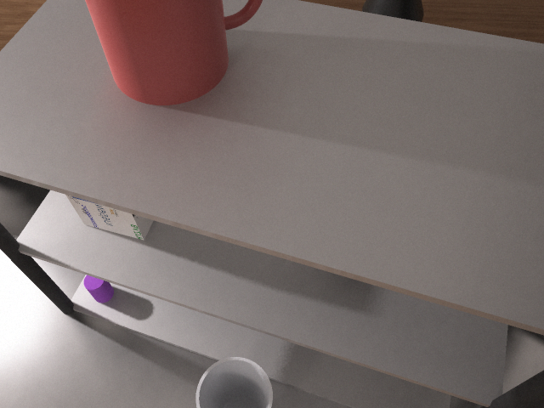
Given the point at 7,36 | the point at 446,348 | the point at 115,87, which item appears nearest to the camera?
the point at 115,87

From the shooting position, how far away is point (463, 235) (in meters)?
0.305

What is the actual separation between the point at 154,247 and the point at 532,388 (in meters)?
0.329

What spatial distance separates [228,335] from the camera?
1.931 feet

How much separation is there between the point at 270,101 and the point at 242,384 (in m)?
0.311

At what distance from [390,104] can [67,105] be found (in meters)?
0.239

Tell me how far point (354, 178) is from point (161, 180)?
0.419 feet

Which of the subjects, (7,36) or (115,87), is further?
(7,36)

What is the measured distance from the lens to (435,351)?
1.384ft

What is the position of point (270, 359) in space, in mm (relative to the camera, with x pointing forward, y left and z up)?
(573, 2, -179)

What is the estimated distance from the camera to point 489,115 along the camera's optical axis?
0.358 metres

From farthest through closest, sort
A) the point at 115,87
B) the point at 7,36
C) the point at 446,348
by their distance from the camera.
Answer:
the point at 7,36 > the point at 446,348 > the point at 115,87

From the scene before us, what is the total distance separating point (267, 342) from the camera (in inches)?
22.99

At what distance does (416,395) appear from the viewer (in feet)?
1.808

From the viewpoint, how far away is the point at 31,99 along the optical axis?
1.221 feet

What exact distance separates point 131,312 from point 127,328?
0.064 feet

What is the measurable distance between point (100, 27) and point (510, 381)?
1.798 ft

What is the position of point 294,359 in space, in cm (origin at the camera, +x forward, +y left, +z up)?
(57.2, -2.6, -17.9)

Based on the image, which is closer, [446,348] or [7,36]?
[446,348]

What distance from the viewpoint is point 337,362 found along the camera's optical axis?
57.1 centimetres

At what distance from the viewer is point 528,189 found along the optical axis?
322 mm

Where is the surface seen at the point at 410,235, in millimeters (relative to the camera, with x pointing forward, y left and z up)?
(305, -84, -19)
